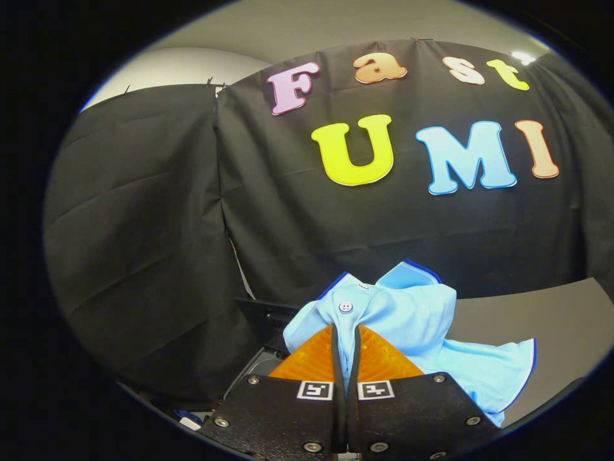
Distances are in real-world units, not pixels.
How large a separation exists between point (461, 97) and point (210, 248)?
4.159ft

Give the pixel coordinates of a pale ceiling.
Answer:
[319, 25]

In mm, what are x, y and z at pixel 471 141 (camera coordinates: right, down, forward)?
(570, -390, 518)

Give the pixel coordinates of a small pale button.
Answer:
[345, 307]

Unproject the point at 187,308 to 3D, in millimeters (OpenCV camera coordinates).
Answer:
(-528, 360, 724)

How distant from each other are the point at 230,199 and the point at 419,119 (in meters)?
0.876

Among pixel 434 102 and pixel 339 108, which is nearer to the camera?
pixel 434 102

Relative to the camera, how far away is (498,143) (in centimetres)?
45.6

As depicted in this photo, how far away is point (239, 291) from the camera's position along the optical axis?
91.0 centimetres

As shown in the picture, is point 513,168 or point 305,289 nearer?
point 513,168

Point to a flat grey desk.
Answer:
[543,320]

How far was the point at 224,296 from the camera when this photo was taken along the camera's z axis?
0.856 m

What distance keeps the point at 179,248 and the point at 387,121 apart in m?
1.007

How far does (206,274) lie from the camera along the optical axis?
0.818 m

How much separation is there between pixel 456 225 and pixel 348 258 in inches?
18.29

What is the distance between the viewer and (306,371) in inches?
3.15

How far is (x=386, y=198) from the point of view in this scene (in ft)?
2.462

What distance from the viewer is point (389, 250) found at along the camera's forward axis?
785 millimetres

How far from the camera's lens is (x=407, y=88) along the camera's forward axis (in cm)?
58.6

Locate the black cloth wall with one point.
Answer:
[146, 256]

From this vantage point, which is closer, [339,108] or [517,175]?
[517,175]
